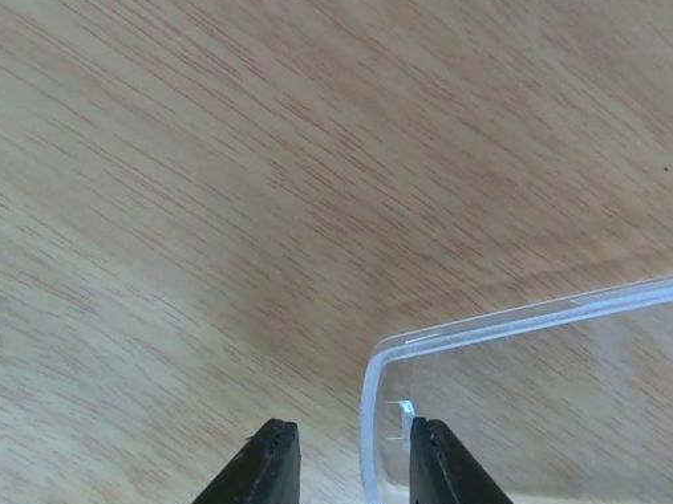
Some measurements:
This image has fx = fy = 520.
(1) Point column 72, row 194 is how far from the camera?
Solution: 102 mm
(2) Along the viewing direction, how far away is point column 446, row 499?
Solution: 70 mm
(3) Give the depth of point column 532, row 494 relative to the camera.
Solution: 115 mm
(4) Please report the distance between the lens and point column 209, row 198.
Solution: 104 mm
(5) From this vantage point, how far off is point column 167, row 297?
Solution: 105 mm
